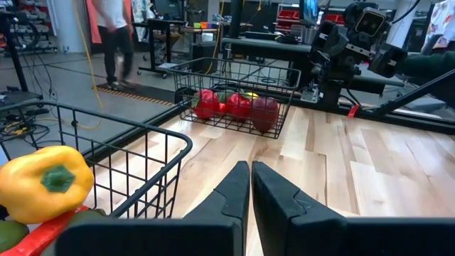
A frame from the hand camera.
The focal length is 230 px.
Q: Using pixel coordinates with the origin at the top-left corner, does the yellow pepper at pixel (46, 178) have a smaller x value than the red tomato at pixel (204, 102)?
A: yes
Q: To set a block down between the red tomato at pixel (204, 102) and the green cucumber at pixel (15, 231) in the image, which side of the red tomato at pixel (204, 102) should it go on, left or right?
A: left
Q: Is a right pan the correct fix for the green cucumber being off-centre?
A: no
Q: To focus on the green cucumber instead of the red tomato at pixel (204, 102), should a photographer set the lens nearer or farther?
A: nearer
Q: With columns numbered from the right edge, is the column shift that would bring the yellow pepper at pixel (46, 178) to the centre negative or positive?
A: negative
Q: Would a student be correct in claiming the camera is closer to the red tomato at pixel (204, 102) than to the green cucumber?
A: no
